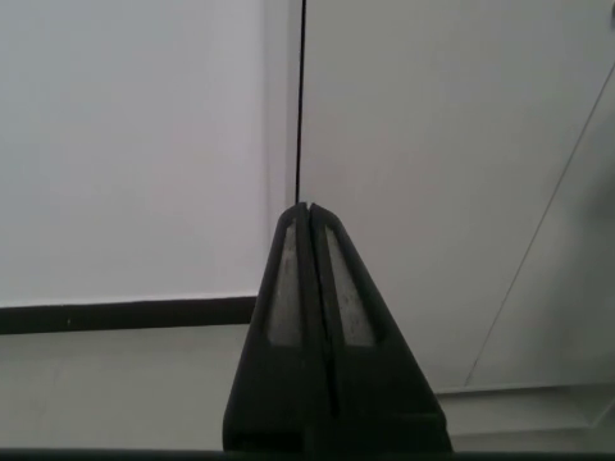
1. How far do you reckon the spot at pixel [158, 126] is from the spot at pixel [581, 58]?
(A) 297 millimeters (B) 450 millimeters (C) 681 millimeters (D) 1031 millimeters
(B)
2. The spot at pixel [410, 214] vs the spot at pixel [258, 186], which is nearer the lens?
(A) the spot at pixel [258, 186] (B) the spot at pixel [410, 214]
(B)
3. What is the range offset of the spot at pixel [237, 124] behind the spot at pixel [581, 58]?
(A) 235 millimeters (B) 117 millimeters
(A)
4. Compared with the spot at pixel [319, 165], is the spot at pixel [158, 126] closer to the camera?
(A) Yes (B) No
(B)
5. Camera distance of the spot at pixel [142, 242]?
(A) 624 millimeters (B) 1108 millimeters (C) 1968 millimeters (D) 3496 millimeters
(A)
